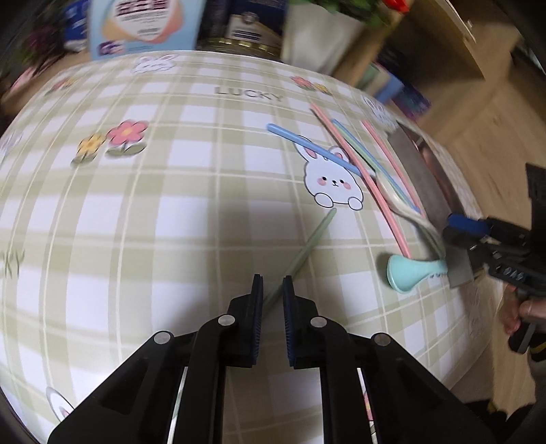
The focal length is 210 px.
Q: which is deeper the spot at [101, 150] or the spot at [427, 215]
A: spot at [427, 215]
Q: which is deeper the spot at [283, 92] or the spot at [393, 275]
A: spot at [283, 92]
Q: which is deeper the spot at [309, 103] or the spot at [426, 229]
A: spot at [309, 103]
Q: Camera distance of the spot at [243, 396] in centimetres?
A: 9.4
Q: dist the spot at [283, 92] to the spot at [427, 215] in centimetres?
A: 27.6
